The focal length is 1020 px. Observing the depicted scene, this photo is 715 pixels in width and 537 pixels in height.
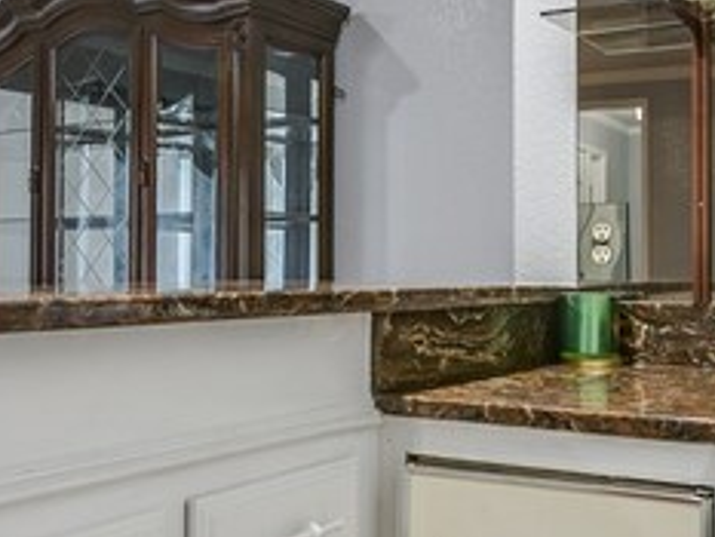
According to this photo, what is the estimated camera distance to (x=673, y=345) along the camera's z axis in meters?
1.73

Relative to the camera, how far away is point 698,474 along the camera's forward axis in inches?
45.7

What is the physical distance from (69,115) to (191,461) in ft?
8.72

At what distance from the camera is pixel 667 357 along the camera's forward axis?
5.70 feet

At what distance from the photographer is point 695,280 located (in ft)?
5.76

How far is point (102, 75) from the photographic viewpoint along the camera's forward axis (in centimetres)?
347

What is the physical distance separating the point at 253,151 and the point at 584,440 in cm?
206

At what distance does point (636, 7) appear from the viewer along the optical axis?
1.73 meters

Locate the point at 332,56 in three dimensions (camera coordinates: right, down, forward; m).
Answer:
(-0.07, -0.70, 3.43)

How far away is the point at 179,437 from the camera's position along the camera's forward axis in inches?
44.7

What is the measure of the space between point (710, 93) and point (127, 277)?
2184 mm

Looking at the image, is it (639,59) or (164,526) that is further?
(639,59)

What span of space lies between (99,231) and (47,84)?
21.3 inches

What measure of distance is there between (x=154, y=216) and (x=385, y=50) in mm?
926

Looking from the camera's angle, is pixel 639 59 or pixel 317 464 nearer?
pixel 317 464

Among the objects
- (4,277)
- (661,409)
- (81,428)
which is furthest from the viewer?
(4,277)

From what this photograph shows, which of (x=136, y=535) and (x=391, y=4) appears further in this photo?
(x=391, y=4)

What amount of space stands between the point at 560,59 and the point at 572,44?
0.04 m

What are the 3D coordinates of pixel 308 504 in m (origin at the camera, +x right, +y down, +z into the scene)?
(-0.06, 0.29, 1.29)

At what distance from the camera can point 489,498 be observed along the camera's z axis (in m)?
1.30

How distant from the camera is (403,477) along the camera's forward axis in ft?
4.57

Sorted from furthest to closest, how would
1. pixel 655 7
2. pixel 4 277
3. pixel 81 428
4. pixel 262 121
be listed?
pixel 4 277 > pixel 262 121 > pixel 655 7 > pixel 81 428

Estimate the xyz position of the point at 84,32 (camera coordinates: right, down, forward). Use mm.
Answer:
(-892, -784, 3496)
